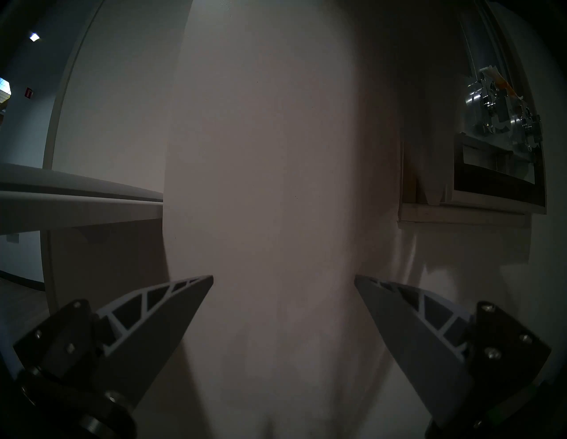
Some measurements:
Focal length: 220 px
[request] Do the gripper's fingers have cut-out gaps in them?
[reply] Yes, both fingers have a ribbed structure with open gaps.
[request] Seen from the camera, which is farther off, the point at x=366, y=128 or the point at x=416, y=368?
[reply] point at x=366, y=128
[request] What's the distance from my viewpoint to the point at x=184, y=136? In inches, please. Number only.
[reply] 9.0
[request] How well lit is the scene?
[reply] Dim and rather dark
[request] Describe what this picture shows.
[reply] A wrist camera's dim view shows two gripper fingers in front of a plain pale surface, with a shelf-like ledge on the left and a dark framed opening holding shiny objects on the right.
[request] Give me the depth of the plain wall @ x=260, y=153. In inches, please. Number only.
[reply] 9.5
